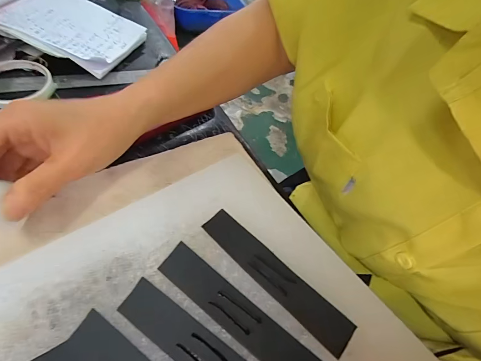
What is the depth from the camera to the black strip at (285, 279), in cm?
21.4
